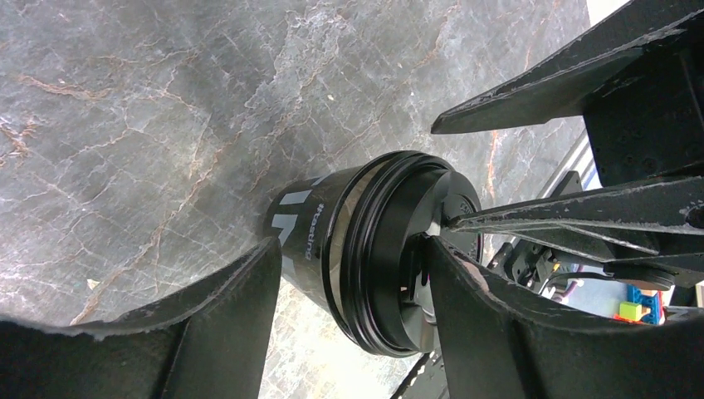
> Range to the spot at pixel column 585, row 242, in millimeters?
about 158mm
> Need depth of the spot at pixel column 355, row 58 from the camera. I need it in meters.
about 0.253m
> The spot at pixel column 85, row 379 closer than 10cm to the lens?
yes
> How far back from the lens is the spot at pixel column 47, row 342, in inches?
about 1.6in
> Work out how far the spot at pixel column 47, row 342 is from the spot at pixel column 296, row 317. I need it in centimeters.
about 20.2cm
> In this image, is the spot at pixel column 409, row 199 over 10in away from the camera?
no
